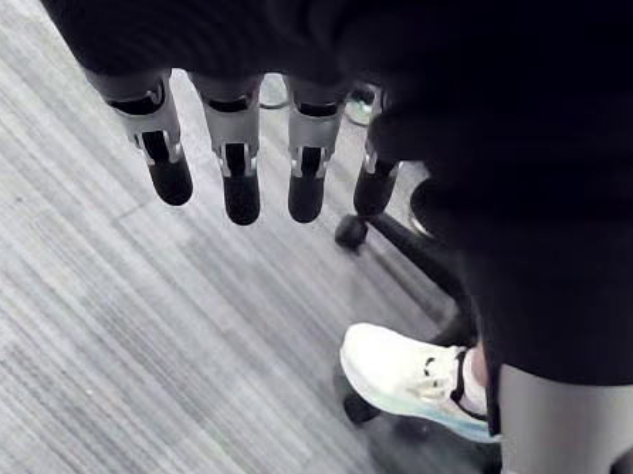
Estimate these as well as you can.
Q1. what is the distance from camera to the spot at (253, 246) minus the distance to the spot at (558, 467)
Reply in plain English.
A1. Roughly 68.7 centimetres farther from the camera.

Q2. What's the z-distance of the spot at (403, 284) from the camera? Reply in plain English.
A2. The spot at (403, 284) sits about 88.4 centimetres away.

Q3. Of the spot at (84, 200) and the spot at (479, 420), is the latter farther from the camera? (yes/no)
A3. No.

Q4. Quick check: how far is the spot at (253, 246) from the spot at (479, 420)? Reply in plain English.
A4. I get 45.1 centimetres.

